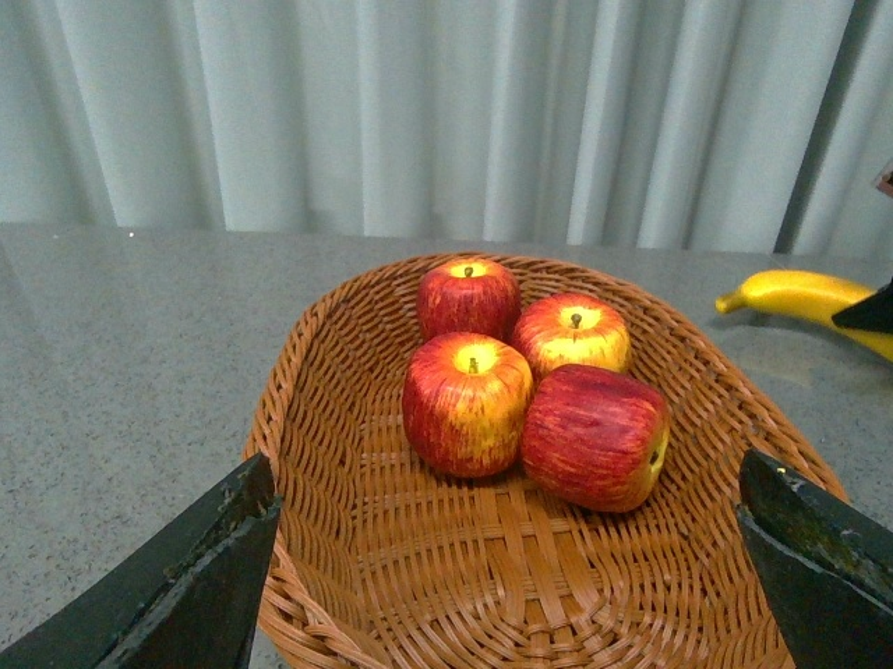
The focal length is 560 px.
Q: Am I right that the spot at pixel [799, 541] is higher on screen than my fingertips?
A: no
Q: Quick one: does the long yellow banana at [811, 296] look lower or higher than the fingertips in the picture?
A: higher
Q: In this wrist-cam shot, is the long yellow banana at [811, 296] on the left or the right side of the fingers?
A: right
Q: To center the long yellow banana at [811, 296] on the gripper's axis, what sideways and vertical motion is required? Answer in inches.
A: 11.1 inches to the right; 4.7 inches down
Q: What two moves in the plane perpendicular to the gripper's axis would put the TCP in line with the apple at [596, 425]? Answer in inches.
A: 2.2 inches to the right; 3.3 inches down
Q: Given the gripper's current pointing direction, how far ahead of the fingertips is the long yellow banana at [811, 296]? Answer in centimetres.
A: 32.2 centimetres
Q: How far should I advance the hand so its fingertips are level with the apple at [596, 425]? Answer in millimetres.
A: 114 millimetres
